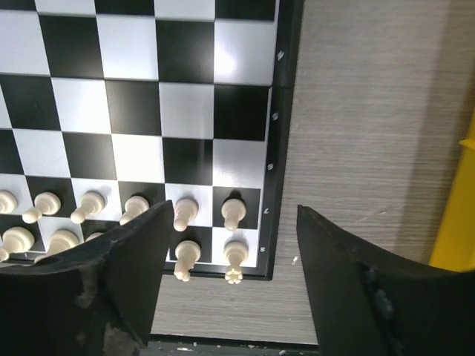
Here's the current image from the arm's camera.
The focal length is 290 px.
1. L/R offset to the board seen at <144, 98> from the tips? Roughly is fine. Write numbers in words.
five centimetres to the left
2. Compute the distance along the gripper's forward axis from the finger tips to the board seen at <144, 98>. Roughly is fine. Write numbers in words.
six centimetres
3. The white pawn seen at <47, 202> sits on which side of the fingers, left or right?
left
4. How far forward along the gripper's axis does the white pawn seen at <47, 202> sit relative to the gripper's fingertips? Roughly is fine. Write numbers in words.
three centimetres
